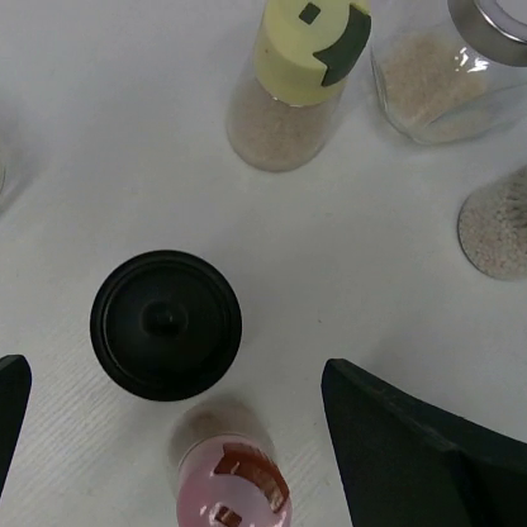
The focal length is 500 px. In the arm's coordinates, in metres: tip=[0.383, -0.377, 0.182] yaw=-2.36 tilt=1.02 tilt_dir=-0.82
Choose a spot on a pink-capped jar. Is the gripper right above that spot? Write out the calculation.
Pink-capped jar: at (233, 507)
Spot straight below the gripper: (173, 371)
Offset right in the image ≈ 0.024 m
Offset up in the image ≈ -0.052 m
Image right, in the arm's axes = (cos(yaw), sin(yaw)) = (cos(-2.36), sin(-2.36)) = (-0.710, -0.704)
Image up, in the arm's axes = (-sin(yaw), cos(yaw)) = (0.704, -0.710)
Move = offset right * image right + offset up * image up = 0.024 * (-0.710, -0.704) + (-0.052) * (0.704, -0.710) = (-0.054, 0.020) m
Target = tip + move = (0.383, -0.377) + (-0.054, 0.020) = (0.329, -0.357) m
Length of the move = sqrt((-0.054)^2 + 0.020^2) = 0.058 m
Lined up (within 0.02 m)? 0.058 >= 0.02, so no
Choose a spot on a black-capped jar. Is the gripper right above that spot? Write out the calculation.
Black-capped jar: at (166, 324)
Spot straight below the gripper: (173, 371)
Offset right in the image ≈ -0.003 m
Offset up in the image ≈ 0.018 m
Image right, in the arm's axes = (cos(yaw), sin(yaw)) = (cos(-2.36), sin(-2.36)) = (-0.710, -0.704)
Image up, in the arm's axes = (-sin(yaw), cos(yaw)) = (0.704, -0.710)
Move = offset right * image right + offset up * image up = -0.003 * (-0.710, -0.704) + 0.018 * (0.704, -0.710) = (0.015, -0.011) m
Target = tip + move = (0.383, -0.377) + (0.015, -0.011) = (0.398, -0.388) m
Length of the move = sqrt(0.015^2 + (-0.011)^2) = 0.019 m
Lined up (within 0.02 m)? 0.019 < 0.02, so yes
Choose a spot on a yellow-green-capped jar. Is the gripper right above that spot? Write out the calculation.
Yellow-green-capped jar: at (300, 63)
Spot straight below the gripper: (173, 371)
Offset right in the image ≈ 0.053 m
Offset up in the image ≈ 0.132 m
Image right, in the arm's axes = (cos(yaw), sin(yaw)) = (cos(-2.36), sin(-2.36)) = (-0.710, -0.704)
Image up, in the arm's axes = (-sin(yaw), cos(yaw)) = (0.704, -0.710)
Move = offset right * image right + offset up * image up = 0.053 * (-0.710, -0.704) + 0.132 * (0.704, -0.710) = (0.055, -0.131) m
Target = tip + move = (0.383, -0.377) + (0.055, -0.131) = (0.438, -0.508) m
Length of the move = sqrt(0.055^2 + (-0.131)^2) = 0.142 m
Lined up (within 0.02 m)? 0.142 >= 0.02, so no
